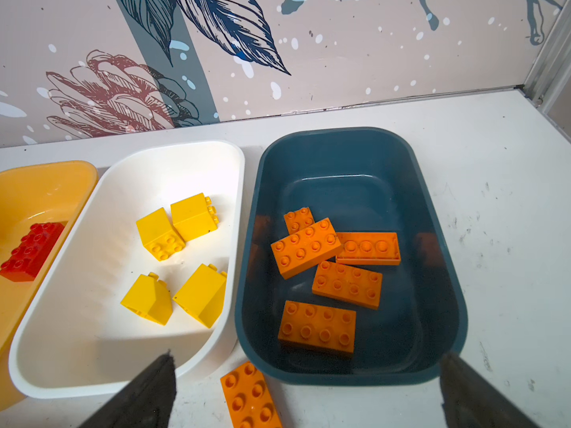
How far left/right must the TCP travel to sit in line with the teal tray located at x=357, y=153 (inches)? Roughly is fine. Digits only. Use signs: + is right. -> +2
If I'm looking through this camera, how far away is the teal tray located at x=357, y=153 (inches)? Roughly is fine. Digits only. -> 13
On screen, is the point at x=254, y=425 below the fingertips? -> yes
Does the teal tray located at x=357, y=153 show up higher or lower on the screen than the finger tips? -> higher
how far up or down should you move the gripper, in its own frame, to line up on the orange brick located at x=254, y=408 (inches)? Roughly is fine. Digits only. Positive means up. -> -5
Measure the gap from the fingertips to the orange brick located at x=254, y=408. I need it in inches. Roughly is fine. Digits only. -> 5
